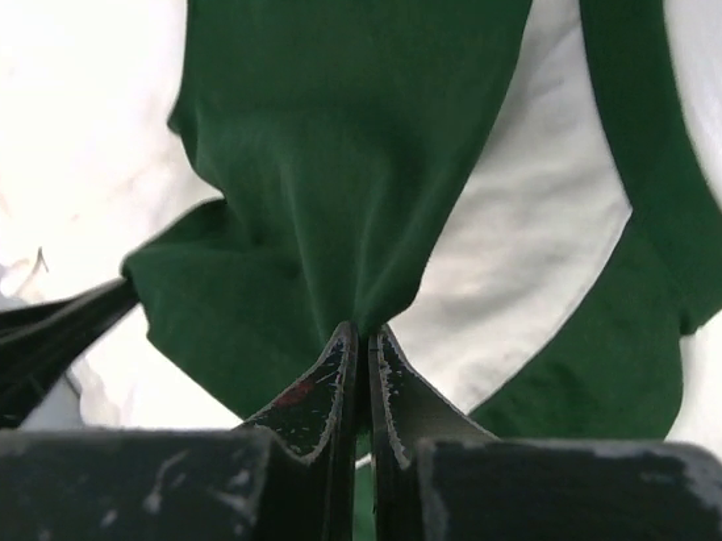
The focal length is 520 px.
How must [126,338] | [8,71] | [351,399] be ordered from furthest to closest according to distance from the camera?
1. [126,338]
2. [8,71]
3. [351,399]

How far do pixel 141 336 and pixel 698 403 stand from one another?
42.2 centimetres

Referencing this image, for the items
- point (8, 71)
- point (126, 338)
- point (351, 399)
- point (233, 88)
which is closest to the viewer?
point (351, 399)

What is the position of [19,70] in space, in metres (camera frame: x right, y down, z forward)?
(-0.255, -0.149, 0.387)

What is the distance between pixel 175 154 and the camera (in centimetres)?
31.7

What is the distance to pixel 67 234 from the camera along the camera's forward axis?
458mm

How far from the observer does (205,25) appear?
0.26m

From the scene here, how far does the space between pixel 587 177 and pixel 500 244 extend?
4.7 centimetres

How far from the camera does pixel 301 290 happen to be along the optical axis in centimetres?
24.1

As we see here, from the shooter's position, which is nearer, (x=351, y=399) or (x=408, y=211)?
(x=351, y=399)

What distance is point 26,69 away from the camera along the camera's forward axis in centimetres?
37.9

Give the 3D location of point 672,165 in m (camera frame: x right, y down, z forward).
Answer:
(0.106, -0.036, 0.169)

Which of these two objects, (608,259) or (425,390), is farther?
(608,259)

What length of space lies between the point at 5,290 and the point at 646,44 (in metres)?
0.61

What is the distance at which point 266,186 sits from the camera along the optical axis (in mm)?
247

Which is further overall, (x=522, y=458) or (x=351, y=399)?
(x=351, y=399)

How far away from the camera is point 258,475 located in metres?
0.03

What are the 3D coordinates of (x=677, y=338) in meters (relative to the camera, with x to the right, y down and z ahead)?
(0.121, 0.026, 0.191)

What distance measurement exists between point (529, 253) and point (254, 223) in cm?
13.2

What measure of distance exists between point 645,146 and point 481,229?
0.07 metres

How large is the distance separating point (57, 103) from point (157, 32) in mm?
141

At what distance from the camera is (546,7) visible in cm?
17.1

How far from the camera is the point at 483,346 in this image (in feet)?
0.82
